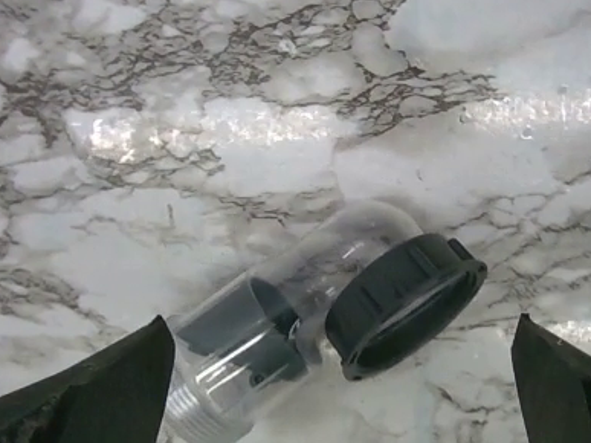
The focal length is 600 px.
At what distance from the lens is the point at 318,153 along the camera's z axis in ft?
0.850

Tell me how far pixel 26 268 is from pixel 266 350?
0.415 ft

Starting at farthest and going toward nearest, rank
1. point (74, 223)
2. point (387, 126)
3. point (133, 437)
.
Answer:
point (74, 223), point (387, 126), point (133, 437)

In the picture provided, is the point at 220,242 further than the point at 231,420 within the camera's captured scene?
Yes

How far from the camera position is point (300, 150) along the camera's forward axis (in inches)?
10.23

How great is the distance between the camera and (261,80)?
25.8 cm

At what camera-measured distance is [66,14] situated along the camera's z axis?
0.866 feet

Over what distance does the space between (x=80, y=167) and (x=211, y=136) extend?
0.059 meters

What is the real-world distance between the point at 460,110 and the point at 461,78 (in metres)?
0.013

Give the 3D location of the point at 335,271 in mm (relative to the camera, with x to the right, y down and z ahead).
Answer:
(18, 22, 265)

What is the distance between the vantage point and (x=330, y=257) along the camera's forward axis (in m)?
0.264

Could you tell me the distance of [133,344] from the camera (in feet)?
0.436

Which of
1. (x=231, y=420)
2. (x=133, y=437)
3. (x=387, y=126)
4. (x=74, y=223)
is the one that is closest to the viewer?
(x=133, y=437)

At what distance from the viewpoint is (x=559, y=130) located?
0.246m

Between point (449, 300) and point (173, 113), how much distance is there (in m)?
0.140

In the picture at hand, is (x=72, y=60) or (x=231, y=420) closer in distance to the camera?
(x=231, y=420)

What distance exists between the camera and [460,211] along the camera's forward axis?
0.838ft

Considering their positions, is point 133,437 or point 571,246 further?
point 571,246

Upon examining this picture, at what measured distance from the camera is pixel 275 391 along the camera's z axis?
0.236 m

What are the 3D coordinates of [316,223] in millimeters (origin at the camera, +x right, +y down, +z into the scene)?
(10, 1, 263)

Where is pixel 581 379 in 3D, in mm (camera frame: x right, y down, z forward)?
(50, 28, 98)

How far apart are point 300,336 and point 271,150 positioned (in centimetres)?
8.2

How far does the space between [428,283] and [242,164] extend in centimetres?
10.1
